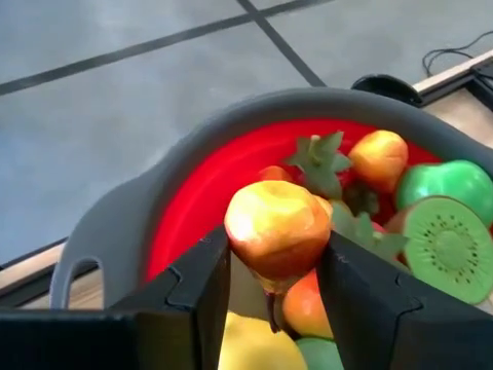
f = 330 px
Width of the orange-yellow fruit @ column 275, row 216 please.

2.7cm wide.

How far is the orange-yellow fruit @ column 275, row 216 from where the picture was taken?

8.8cm, roughly.

